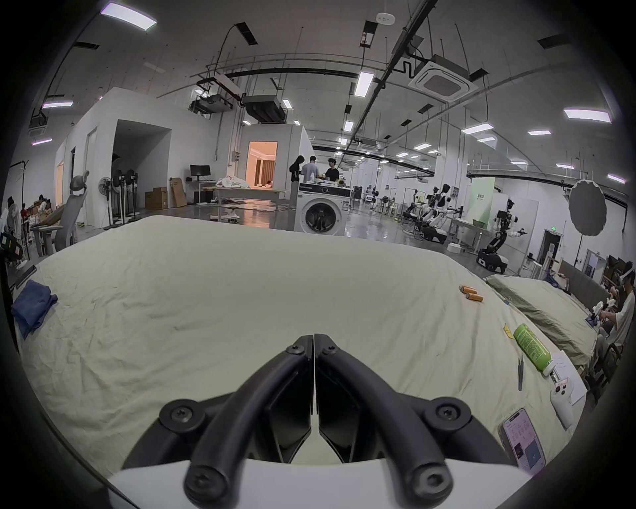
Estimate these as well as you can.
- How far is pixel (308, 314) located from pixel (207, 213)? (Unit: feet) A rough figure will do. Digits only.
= 16
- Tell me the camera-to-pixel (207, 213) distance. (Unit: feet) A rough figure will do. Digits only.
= 13
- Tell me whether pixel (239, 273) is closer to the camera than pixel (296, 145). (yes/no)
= Yes.
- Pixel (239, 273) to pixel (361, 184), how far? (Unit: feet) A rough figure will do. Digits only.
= 25
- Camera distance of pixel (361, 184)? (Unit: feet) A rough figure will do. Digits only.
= 24
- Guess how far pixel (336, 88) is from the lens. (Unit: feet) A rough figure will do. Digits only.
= 19
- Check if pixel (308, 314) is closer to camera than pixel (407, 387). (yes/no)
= No.
